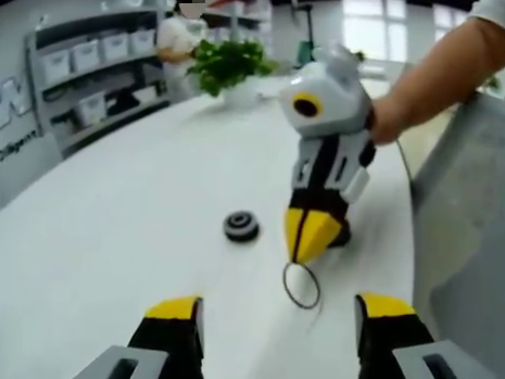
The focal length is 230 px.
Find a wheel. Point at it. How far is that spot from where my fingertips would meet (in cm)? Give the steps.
Where the fingertips would meet: at (282, 299), depth ~ 11.6 cm
Wheel: at (240, 225), depth ~ 26.2 cm
Forward = object depth - fingertip depth = 26.2 - 11.6 = 14.6 cm
Right of the fingertips ~ -4.4 cm
Down from the fingertips ~ -1.9 cm
Distance = sqrt(forward**2 + right**2 + down**2) = sqrt(14.6**2 + (-4.4)**2 + (-1.9)**2) = 15.4 cm
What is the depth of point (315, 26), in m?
4.347
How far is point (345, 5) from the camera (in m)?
3.799
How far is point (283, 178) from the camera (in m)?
0.383
